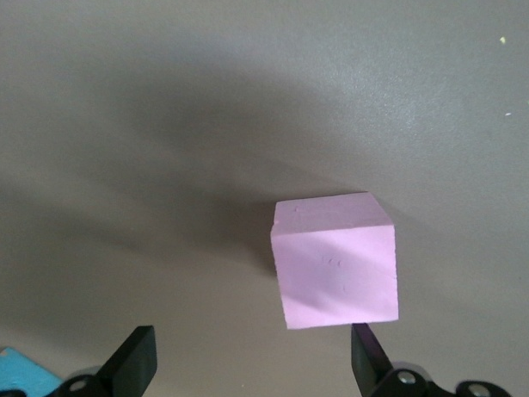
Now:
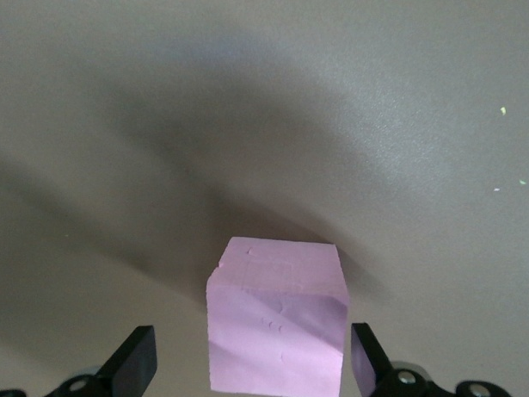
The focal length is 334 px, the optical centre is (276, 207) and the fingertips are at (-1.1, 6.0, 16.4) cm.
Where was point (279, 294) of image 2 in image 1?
[333, 234]
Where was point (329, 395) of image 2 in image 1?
[390, 315]
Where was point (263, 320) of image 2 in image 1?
[324, 259]
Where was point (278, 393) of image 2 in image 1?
[346, 321]
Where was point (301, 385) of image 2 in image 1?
[365, 310]
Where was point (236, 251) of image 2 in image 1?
[285, 210]
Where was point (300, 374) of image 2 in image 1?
[362, 300]
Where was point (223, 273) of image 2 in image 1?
[281, 227]
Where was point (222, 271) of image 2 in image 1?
[279, 226]
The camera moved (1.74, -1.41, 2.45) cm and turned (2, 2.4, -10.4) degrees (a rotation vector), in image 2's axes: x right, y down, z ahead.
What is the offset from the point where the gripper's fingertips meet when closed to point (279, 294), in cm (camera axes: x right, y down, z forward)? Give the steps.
In image 1: (333, 234)
Lens distortion: small
Corrected for the turn = (333, 234) rotated by (-2, -2.4, 10.4) degrees = (312, 254)
Parallax in y = 254 − 294 = -40 px
Pixels from centre = 254 − 207 = 47 px
Depth = (focal length × move down − pixels from centre × move ahead) ÷ parallax = (334 × (-1.41) − 47 × 2.45) ÷ (-40) = (-470.94 − 115.15) ÷ (-40) = -586.09 ÷ (-40) = 14.7 cm
Right of the camera = (x − centre x) × depth ÷ focal length = (279 − 276) × 14.7 ÷ 334 = 0.1 cm
Down from the camera = (y − centre y) × depth ÷ focal length = (294 − 207) × 14.7 ÷ 334 = 3.8 cm
From the fingertips = (right, down, depth) − fingertips = (0.1, 3.8, 14.7) − (-1.1, 6.0, 16.4) = (1.2, -2.2, -1.7) cm
Between the fingers? no
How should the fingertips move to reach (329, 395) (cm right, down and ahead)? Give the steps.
In image 1: (390, 315)
Lens distortion: small
Corrected for the turn = (390, 315) rotated by (-2, -2.4, 10.4) degrees = (354, 344)
Parallax in y = 344 − 395 = -51 px
Pixels from centre = 344 − 207 = 137 px
Depth = (focal length × move down − pixels from centre × move ahead) ÷ parallax = (334 × (-1.41) − 137 × 2.45) ÷ (-51) = (-470.94 − 335.65) ÷ (-51) = -806.59 ÷ (-51) = 15.8 cm
Right of the camera = (x − centre x) × depth ÷ focal length = (329 − 276) × 15.8 ÷ 334 = 2.5 cm
Down from the camera = (y − centre y) × depth ÷ focal length = (395 − 207) × 15.8 ÷ 334 = 8.9 cm
From the fingertips = (right, down, depth) − fingertips = (2.5, 8.9, 15.8) − (-1.1, 6.0, 16.4) = (3.6, 2.9, -0.6) cm
Between the fingers? no
